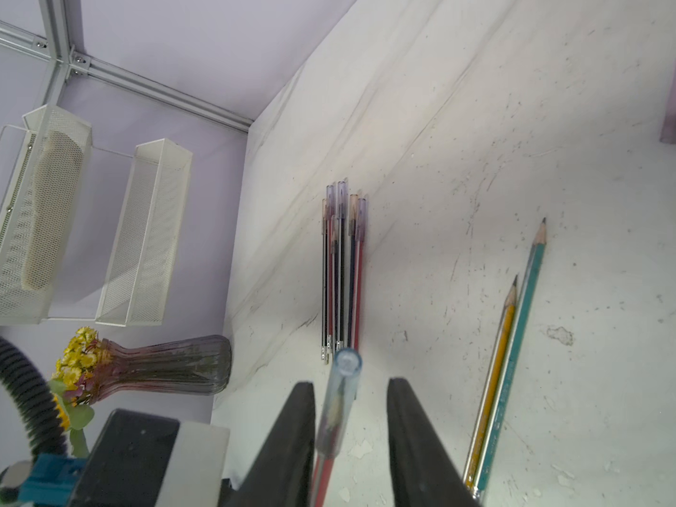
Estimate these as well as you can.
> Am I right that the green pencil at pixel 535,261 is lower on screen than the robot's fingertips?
No.
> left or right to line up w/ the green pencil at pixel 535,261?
From what I can see, right.
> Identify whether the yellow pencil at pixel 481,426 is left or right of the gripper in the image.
Right!
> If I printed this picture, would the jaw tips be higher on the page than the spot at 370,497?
Yes.
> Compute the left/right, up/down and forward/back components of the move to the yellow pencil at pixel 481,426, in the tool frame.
It's 9.0 cm to the right, 12.8 cm down and 7.2 cm forward.
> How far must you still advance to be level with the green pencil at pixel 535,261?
It's 11.1 cm.
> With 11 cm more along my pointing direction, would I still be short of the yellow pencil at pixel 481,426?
No.
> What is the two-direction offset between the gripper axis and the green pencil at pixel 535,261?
In the gripper frame, pointing the fingers straight at the green pencil at pixel 535,261 calls for a shift of 12.0 cm to the right and 3.0 cm down.
